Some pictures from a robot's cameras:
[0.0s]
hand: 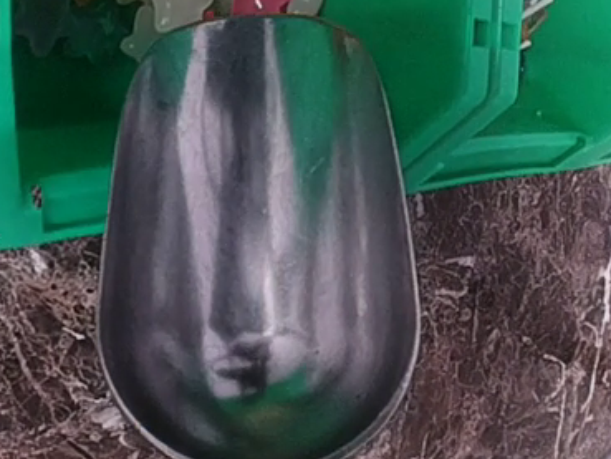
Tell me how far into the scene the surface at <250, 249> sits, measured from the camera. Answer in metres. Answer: Seen from the camera, the surface at <250, 249> lies at a depth of 0.083 metres.
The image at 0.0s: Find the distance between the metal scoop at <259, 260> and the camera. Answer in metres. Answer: Relative to the camera, the metal scoop at <259, 260> sits at a depth of 0.083 metres.
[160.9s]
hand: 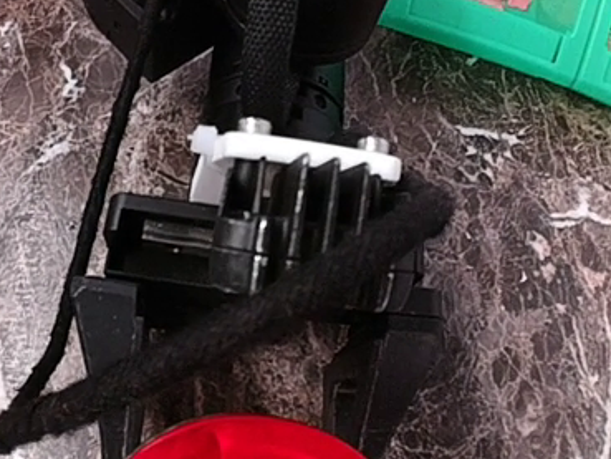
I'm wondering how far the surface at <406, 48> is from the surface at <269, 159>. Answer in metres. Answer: The 3D distance between the surface at <269, 159> and the surface at <406, 48> comes to 0.252 metres.
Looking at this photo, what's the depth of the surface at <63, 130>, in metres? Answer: The image puts the surface at <63, 130> at a depth of 0.272 metres.
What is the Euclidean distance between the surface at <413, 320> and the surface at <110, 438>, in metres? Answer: Straight-line distance, the surface at <413, 320> to the surface at <110, 438>: 0.095 metres.
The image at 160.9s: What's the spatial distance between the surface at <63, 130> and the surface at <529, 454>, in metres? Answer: Measured point to point, the surface at <63, 130> and the surface at <529, 454> are 0.276 metres apart.
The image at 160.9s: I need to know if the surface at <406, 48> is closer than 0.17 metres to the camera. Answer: No
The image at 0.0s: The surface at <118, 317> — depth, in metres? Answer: In camera coordinates, the surface at <118, 317> has a depth of 0.082 metres.
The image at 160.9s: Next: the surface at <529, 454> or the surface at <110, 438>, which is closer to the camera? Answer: Comparing how far the surface at <529, 454> and the surface at <110, 438> are from the camera, the nearer is the surface at <110, 438>.
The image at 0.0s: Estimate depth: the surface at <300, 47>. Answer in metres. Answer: The distance between the camera and the surface at <300, 47> comes out to 0.088 metres.
